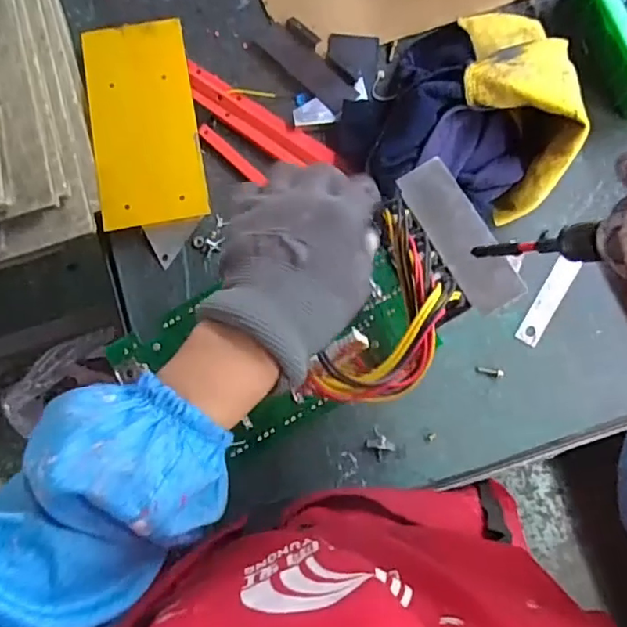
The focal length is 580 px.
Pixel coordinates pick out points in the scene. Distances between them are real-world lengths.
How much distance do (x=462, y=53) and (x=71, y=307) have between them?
1.134m

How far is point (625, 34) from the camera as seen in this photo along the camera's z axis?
52.0cm

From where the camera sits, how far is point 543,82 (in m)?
0.473

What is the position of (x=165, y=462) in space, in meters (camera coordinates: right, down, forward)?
(-0.066, 0.066, 0.261)

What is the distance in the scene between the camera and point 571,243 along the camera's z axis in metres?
0.251

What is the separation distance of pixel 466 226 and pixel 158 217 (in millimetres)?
294

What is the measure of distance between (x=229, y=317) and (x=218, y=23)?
44.4 cm

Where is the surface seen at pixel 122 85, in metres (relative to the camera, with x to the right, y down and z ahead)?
(-0.192, -0.229, 0.565)

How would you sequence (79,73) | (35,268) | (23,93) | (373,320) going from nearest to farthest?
(373,320)
(23,93)
(79,73)
(35,268)

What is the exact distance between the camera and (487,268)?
0.427 m

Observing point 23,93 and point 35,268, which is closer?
point 23,93

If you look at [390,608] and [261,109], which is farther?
[261,109]

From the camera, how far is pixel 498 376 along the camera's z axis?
542mm

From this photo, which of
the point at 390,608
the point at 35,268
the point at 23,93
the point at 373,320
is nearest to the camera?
the point at 390,608

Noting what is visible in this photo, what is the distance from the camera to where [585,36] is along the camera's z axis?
1.902 feet

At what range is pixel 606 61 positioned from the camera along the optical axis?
0.558m

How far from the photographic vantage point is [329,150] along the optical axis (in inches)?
22.48

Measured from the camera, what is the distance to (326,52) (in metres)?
0.588

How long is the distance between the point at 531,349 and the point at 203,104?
40.1cm

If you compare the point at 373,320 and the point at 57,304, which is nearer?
the point at 373,320

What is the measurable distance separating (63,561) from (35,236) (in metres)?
0.359

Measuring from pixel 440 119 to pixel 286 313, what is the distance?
30.0 centimetres

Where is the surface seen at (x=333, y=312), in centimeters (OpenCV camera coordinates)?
(1.0, -0.1, 30.4)
